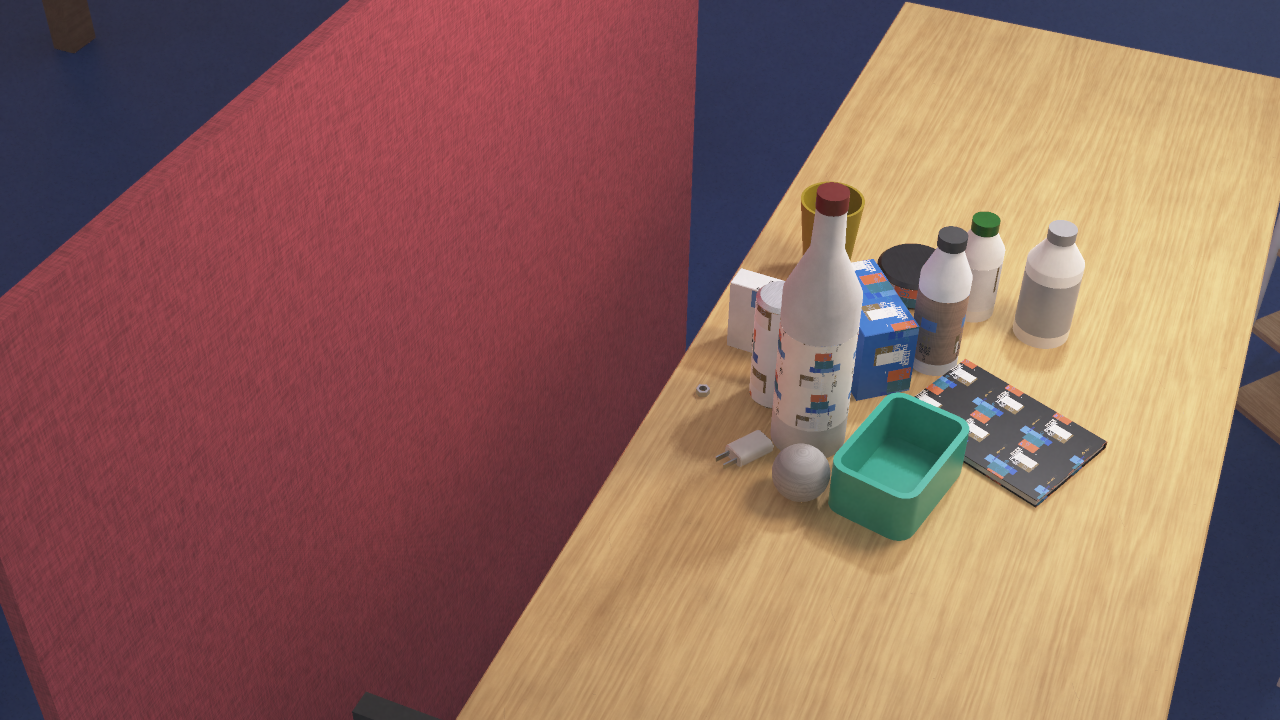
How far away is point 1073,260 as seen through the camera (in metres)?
1.69

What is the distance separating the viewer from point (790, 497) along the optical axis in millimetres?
1551

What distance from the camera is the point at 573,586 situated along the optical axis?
1.49 metres

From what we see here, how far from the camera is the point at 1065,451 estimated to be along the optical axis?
1.62 meters

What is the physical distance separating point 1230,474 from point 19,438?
2228mm

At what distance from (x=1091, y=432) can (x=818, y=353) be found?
12.67 inches

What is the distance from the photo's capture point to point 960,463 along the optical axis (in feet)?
5.20

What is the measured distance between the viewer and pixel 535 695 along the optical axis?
139.4 cm

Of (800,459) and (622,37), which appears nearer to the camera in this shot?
(800,459)

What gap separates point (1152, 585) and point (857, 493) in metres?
0.28

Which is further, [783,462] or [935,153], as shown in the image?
[935,153]

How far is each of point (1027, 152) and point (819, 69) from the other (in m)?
1.91

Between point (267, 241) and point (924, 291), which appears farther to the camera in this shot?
point (924, 291)

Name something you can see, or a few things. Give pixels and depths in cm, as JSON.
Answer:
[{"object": "bottle", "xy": [818, 334], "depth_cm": 151.0}, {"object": "book", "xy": [1013, 433], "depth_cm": 163.6}]

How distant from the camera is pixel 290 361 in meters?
1.61

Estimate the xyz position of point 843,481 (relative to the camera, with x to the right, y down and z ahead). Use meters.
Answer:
(0.194, 0.116, 1.530)

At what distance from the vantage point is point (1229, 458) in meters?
2.89

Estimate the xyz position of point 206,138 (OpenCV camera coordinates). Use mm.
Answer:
(-372, -190, 1382)
